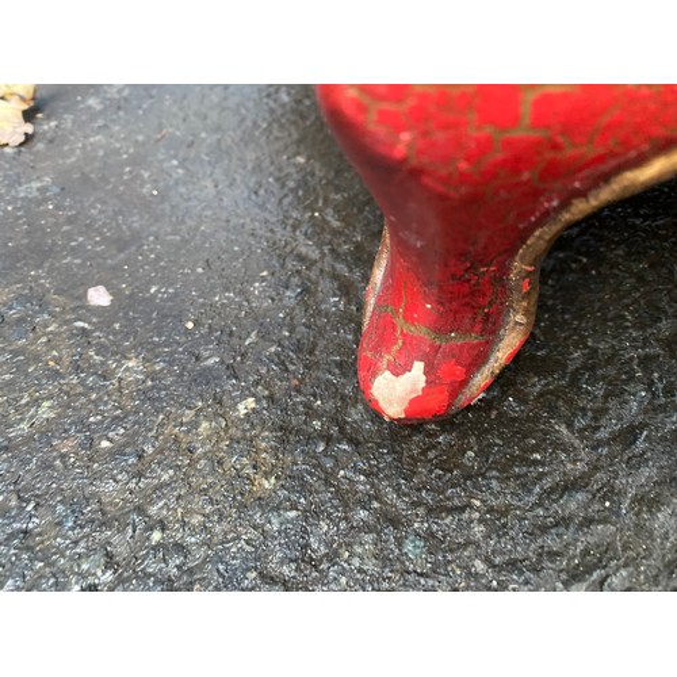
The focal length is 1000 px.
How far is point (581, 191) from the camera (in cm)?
20.3
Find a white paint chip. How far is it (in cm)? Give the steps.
Pixel: (398, 390)
Edges: (379, 405), (423, 368)
Size in pixels = sqrt((423 - 379)^2 + (405 - 368)^2) = 57 px
Real size: about 1.4 cm
Depth = focal length * real size / size in pixels = 1000 * 1.4 / 57 = 24.6 cm
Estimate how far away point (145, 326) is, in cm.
28.6
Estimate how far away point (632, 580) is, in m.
0.234
